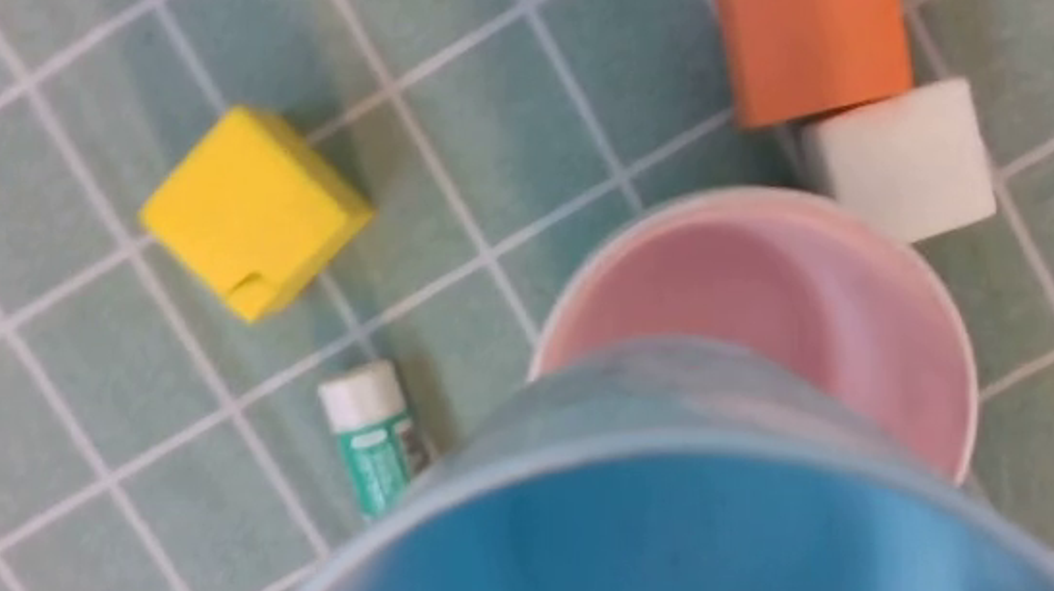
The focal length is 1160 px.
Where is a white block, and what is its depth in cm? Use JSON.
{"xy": [902, 160], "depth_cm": 26.4}
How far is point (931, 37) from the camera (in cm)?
28.7
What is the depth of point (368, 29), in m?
0.293
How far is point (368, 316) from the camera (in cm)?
30.5
